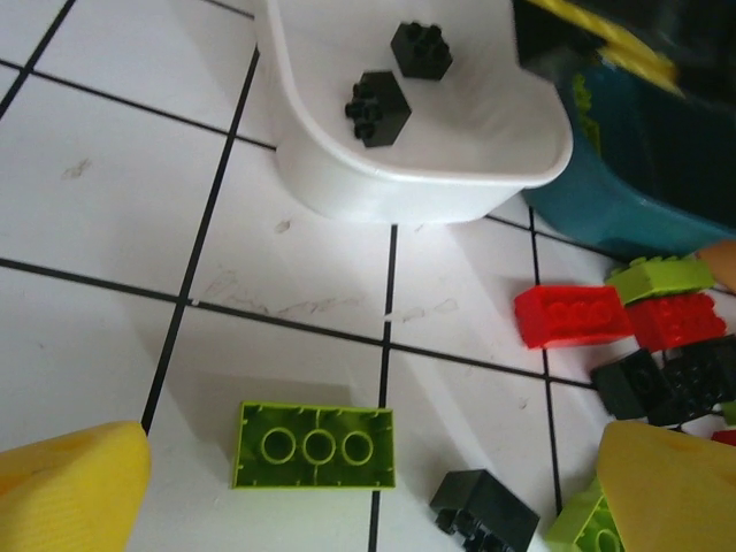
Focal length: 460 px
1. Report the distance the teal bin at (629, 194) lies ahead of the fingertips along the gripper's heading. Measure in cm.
17.4 cm from the fingertips.
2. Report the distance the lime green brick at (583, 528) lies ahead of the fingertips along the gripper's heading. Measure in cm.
6.3 cm from the fingertips.
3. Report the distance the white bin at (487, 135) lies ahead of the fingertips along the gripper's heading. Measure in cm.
24.6 cm from the fingertips.
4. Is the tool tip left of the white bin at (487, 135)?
yep
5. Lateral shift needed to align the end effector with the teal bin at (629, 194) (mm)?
It comes to 142 mm to the right.
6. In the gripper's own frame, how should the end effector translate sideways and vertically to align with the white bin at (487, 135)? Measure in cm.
The alignment correction needed for the white bin at (487, 135) in the tool frame is 7.8 cm to the right and 2.3 cm up.
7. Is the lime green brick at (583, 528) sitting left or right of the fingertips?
Right, that's it.
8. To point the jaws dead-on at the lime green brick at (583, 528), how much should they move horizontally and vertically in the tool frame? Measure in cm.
Shift 9.6 cm to the right and 11.8 cm down.
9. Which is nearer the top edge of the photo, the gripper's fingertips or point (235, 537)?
The gripper's fingertips are nearer the top of the photo than point (235, 537).
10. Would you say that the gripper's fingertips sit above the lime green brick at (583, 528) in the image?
Yep.
